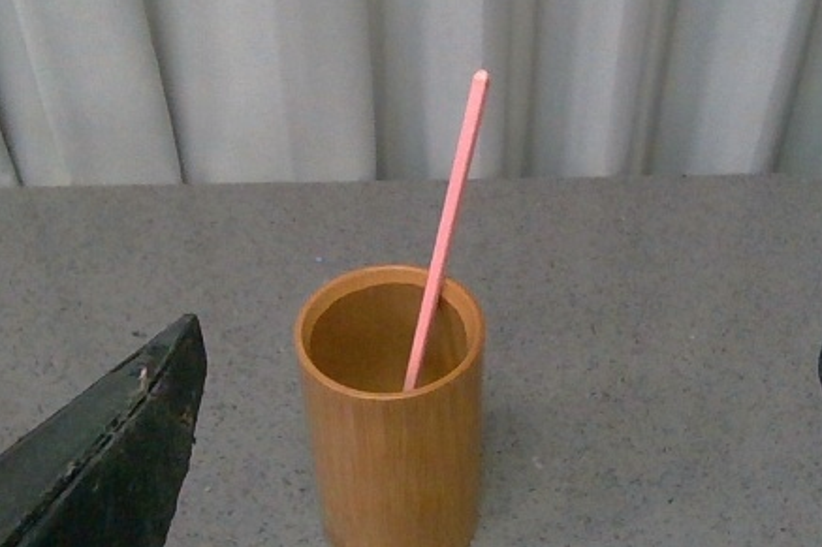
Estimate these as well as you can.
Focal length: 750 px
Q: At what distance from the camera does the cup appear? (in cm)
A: 29.9 centimeters
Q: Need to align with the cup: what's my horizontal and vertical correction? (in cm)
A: left 2.5 centimeters, down 18.0 centimeters
